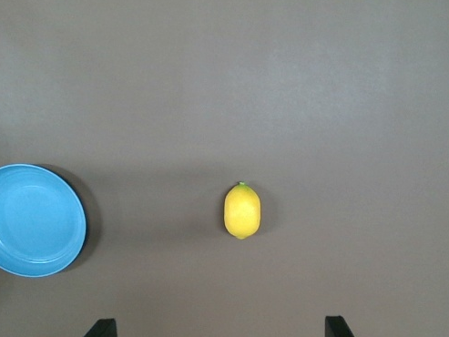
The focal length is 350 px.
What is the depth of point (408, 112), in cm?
57.5
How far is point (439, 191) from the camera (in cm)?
60.0
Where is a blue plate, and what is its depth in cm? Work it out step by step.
Pixel: (27, 223)
Endpoints: (27, 165), (27, 276)
Span in pixels = 276 - 165 = 111 px
Real span ≈ 19.9 cm
Depth = focal length * real span / span in pixels = 350 * 19.9 / 111 = 62.7 cm
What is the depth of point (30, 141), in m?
0.593
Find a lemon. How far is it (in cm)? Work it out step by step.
Pixel: (241, 200)
Endpoints: (242, 182), (242, 239)
Span in pixels = 239 - 182 = 57 px
Real span ≈ 9.2 cm
Depth = focal length * real span / span in pixels = 350 * 9.2 / 57 = 56.5 cm
